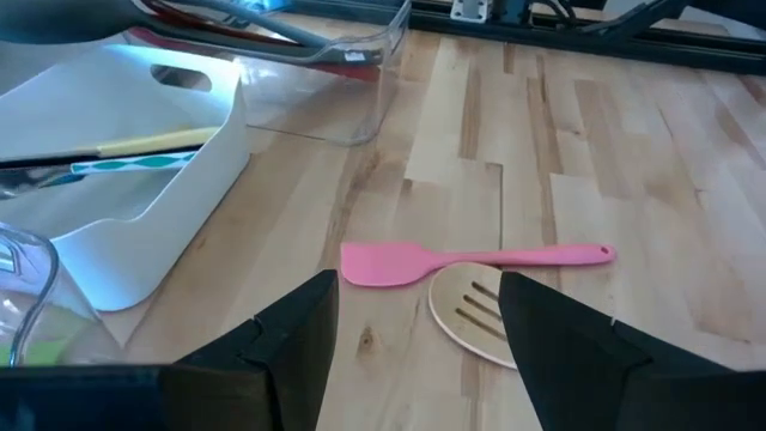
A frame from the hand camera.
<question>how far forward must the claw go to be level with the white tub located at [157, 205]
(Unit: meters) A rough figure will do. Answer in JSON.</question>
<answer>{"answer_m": 0.13}</answer>
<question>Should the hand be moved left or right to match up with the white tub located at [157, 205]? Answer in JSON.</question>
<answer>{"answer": "left"}</answer>
